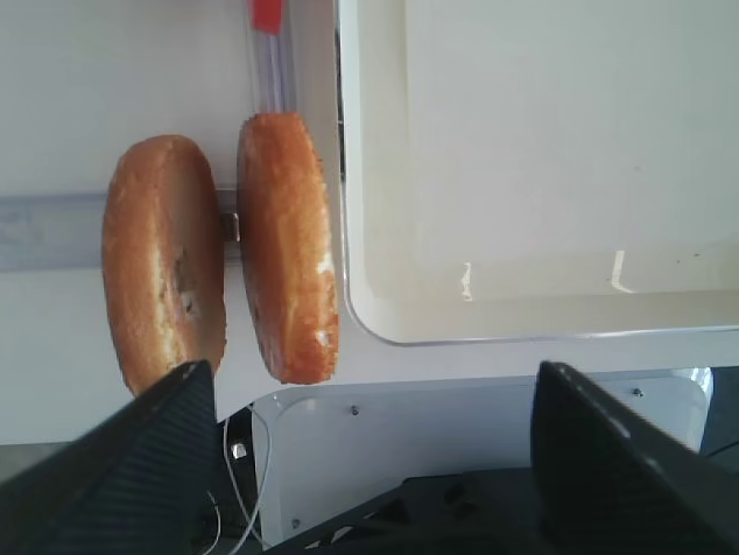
Prompt: Who's closer to the camera, the cream tray near (381,314) or the spot at pixel (353,27)? Reply in plain English.
Response: The spot at pixel (353,27) is in front.

Prompt: How far back from the lens is the spot at pixel (433,209)? Reply in plain English.
Response: Around 26.3 centimeters.

Prompt: distance from camera to the spot at pixel (467,462)? Reply in plain English.
Response: Somewhere near 57.3 centimeters.

Prompt: Camera distance of the spot at pixel (652,504)? Reply in plain English.
Response: Close to 7.5 centimeters.

Prompt: How far is the spot at pixel (609,195) from where the picture was taken? Reply in plain English.
Response: It's roughly 26.6 centimeters from the lens.

Prompt: Compute the depth of the spot at pixel (652,429) in camera coordinates. Reply in plain English.
Response: Around 9.0 centimeters.

Prompt: Is the spot at pixel (562,275) in excess of 20 centimeters from the lens? Return a boolean.
Response: True

